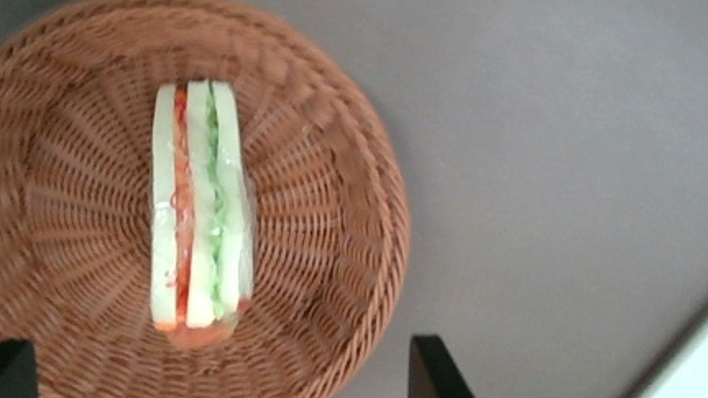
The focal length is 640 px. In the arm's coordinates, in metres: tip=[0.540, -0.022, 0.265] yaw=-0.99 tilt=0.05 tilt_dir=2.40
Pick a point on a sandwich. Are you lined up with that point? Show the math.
Sandwich: at (199, 211)
Where the gripper would land: (303, 148)
Error right in the picture ≈ -0.053 m
Error up in the picture ≈ -0.020 m
Picture right, in the arm's axes = (cos(yaw), sin(yaw)) = (cos(-0.99), sin(-0.99)) = (0.549, -0.836)
Picture up, in the arm's axes = (-sin(yaw), cos(yaw)) = (0.836, 0.549)
Move = error right × picture right + error up × picture up = -0.053 × (0.549, -0.836) + (-0.020) × (0.836, 0.549) = (-0.046, 0.033) m
Target = tip + move = (0.540, -0.022) + (-0.046, 0.033) = (0.494, 0.011) m
Length of the move = √((-0.046)² + 0.033²) = 0.057 m
Lined up (within 0.02 m)? 0.057 ≥ 0.02, so no
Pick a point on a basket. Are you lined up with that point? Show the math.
Basket: at (40, 211)
Where the gripper would land: (303, 148)
Error right in the picture ≈ -0.179 m
Error up in the picture ≈ -0.044 m
Picture right, in the arm's axes = (cos(yaw), sin(yaw)) = (cos(-0.99), sin(-0.99)) = (0.549, -0.836)
Picture up, in the arm's axes = (-sin(yaw), cos(yaw)) = (0.836, 0.549)
Move = error right × picture right + error up × picture up = -0.179 × (0.549, -0.836) + (-0.044) × (0.836, 0.549) = (-0.135, 0.125) m
Target = tip + move = (0.540, -0.022) + (-0.135, 0.125) = (0.405, 0.103) m
Length of the move = √((-0.135)² + 0.125²) = 0.184 m
Lined up (within 0.02 m)? 0.184 ≥ 0.02, so no
